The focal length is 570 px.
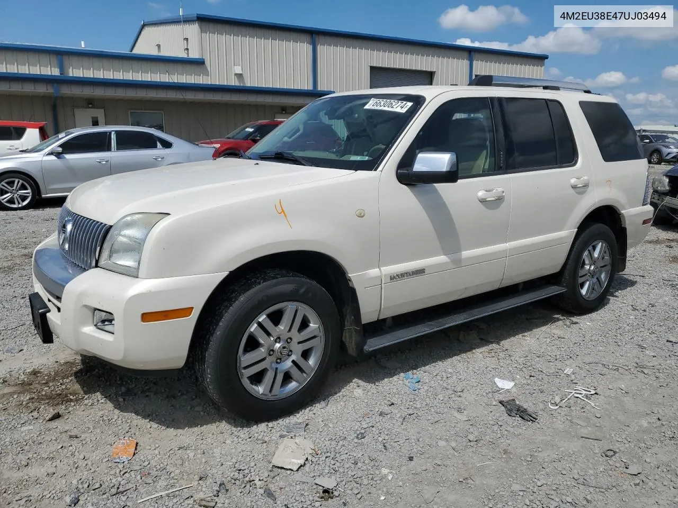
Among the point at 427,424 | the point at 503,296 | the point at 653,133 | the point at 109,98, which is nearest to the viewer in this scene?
the point at 427,424

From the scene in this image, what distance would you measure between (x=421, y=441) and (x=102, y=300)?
72.3 inches

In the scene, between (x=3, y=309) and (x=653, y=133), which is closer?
(x=3, y=309)

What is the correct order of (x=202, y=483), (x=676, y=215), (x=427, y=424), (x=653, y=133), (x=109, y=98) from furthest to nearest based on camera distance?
(x=653, y=133), (x=109, y=98), (x=676, y=215), (x=427, y=424), (x=202, y=483)

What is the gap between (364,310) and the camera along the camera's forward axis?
11.6 ft

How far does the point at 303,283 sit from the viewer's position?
3.21 meters

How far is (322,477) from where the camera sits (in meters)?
2.81

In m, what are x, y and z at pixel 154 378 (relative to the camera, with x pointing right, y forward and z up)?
(-1.18, 3.64, -0.80)

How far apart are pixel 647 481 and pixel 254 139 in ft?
41.7

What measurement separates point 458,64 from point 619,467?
2639 centimetres

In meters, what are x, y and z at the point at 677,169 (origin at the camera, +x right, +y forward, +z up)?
(5.52, 9.29, 1.38)

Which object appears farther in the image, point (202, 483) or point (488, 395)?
point (488, 395)

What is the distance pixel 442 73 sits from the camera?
26578 mm

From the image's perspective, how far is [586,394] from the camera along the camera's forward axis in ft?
12.2

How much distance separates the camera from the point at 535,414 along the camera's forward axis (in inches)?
136

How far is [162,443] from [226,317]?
2.64 ft

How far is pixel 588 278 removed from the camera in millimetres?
5105

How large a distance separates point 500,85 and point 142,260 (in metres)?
3.30

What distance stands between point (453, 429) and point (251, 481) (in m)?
1.19

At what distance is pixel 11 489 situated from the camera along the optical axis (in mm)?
2678

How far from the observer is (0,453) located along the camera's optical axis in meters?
2.95

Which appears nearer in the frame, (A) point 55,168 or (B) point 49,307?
(B) point 49,307

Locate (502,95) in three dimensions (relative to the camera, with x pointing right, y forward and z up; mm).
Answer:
(1255, 4355, 1215)
